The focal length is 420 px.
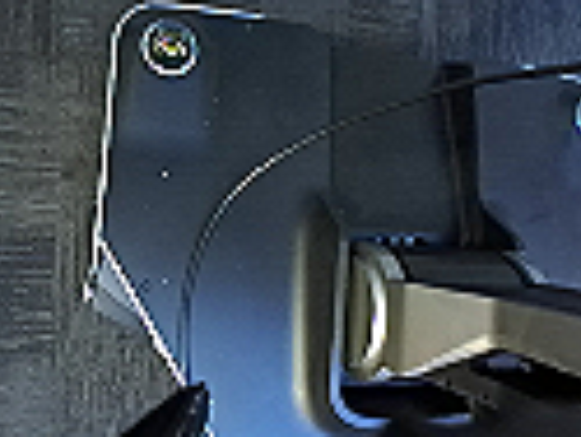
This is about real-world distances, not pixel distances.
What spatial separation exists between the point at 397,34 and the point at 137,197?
2.072ft

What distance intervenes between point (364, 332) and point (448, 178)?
0.862 feet

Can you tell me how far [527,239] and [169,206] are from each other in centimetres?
42.1

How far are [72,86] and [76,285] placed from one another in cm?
30.6

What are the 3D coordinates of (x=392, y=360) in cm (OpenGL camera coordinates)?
(8.0, -11.2, -33.2)

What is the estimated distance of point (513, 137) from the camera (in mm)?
538

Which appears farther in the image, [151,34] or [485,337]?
[151,34]

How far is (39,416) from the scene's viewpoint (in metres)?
0.602

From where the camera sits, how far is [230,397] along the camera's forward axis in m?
0.381

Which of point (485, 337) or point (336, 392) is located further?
point (336, 392)

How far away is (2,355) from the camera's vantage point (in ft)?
1.923

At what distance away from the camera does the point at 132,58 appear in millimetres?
393

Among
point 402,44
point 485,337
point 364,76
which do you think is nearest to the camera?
point 485,337

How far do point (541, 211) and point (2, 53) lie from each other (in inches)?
30.39

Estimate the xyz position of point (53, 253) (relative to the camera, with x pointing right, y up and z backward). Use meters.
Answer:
(-0.358, -0.053, -0.603)

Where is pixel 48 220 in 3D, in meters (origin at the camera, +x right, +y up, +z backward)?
(-0.364, -0.003, -0.602)

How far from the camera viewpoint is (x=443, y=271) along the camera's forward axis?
1.220ft

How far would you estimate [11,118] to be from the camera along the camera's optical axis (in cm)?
59.1

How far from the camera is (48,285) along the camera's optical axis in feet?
1.974

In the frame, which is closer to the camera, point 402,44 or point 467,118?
point 467,118

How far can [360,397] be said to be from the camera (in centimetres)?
43.8

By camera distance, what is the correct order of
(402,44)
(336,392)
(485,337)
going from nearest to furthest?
1. (485,337)
2. (336,392)
3. (402,44)

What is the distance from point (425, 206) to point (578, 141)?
0.235 metres
